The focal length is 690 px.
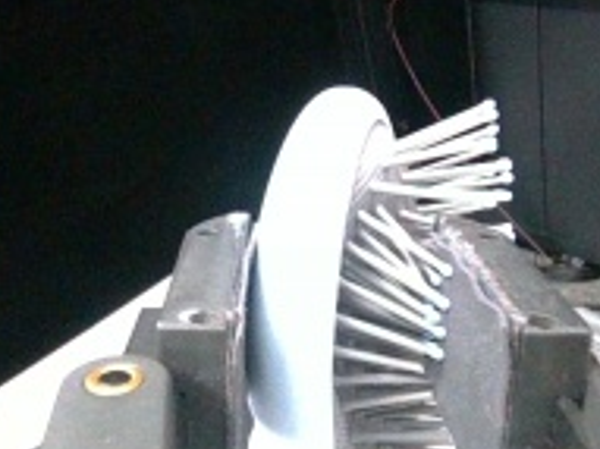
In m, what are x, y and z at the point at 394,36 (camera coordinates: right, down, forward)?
(0.184, -0.371, 1.349)

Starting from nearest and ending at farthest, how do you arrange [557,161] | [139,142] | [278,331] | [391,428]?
[278,331] → [391,428] → [139,142] → [557,161]

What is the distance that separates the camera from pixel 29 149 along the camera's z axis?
107.9 centimetres

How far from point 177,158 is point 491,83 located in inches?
24.04

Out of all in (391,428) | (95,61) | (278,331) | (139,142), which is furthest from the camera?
(139,142)

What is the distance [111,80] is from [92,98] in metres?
0.045

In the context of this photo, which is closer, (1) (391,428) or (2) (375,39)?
(1) (391,428)

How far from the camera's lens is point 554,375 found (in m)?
0.077

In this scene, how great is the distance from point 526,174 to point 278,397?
137.3cm

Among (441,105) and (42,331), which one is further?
(441,105)

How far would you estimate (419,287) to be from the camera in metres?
0.108

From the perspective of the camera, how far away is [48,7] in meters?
1.028

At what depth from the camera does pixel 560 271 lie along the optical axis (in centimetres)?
144.0

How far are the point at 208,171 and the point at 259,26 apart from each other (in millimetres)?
289

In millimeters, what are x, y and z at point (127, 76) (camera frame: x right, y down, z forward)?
(-295, -251, 1149)

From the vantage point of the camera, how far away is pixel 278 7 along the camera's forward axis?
1.294 metres

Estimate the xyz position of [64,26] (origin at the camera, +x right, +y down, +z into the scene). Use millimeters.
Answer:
(-370, -311, 1052)

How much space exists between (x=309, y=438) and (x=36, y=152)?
109.3 cm

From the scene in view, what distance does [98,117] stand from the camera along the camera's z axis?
113.8cm

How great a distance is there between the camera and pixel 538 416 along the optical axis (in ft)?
0.259

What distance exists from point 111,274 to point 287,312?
3.961 feet

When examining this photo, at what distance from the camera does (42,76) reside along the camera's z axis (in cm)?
105.5

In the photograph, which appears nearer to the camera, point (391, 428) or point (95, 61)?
point (391, 428)
